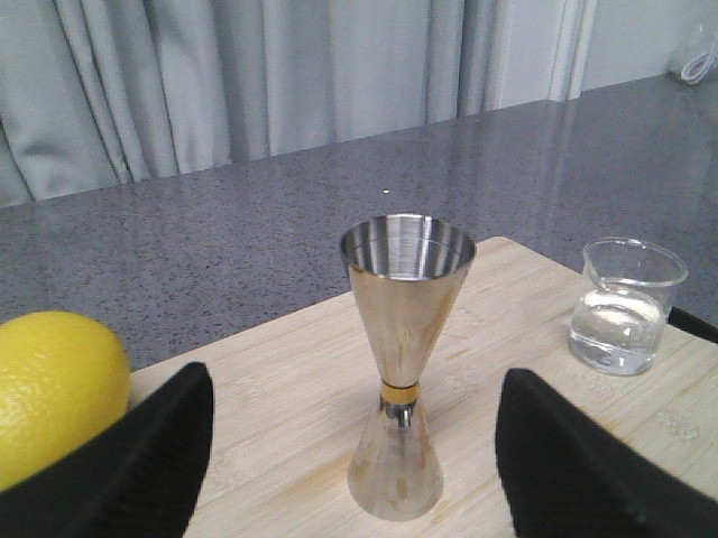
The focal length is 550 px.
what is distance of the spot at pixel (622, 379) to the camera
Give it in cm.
The camera is 29.8 centimetres from the spot at pixel (622, 379).

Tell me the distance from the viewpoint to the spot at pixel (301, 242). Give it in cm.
47.0 centimetres or so.

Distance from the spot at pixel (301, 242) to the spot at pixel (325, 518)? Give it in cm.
Around 27.1 centimetres.

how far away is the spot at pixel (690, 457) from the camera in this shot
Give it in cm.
Close to 25.2 centimetres.

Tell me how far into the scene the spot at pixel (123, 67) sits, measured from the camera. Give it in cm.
The spot at pixel (123, 67) sits about 53.2 centimetres away.

